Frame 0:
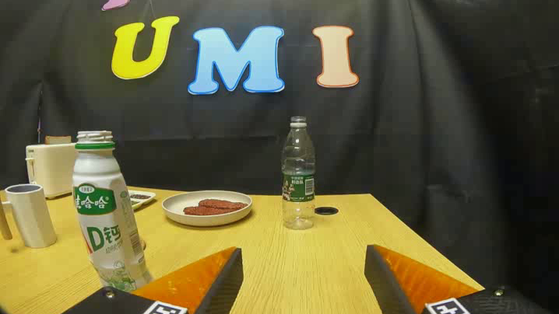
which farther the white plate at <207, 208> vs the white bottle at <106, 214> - The white plate.
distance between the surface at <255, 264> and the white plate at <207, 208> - 24.0 centimetres.
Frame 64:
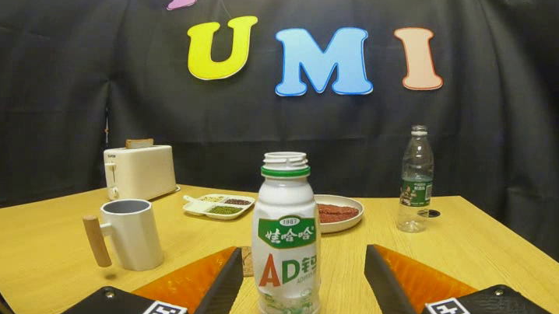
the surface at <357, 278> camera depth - 28.3 centimetres.
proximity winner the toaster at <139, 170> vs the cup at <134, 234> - The cup.
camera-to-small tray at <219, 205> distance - 59.5 centimetres.
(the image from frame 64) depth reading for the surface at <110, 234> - 26.9 centimetres.
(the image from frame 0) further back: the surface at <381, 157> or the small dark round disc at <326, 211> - The surface at <381, 157>.
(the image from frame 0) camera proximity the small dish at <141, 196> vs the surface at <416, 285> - The surface at <416, 285>.
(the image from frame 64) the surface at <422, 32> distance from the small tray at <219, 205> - 100.0 centimetres.
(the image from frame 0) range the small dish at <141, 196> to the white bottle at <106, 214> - 45.5 centimetres.
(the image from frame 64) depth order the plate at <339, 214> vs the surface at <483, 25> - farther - The surface at <483, 25>.
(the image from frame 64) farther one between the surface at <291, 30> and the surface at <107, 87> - The surface at <107, 87>.
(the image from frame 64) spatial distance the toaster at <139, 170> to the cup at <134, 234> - 44.3 centimetres.
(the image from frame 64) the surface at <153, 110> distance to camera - 110.0 centimetres.
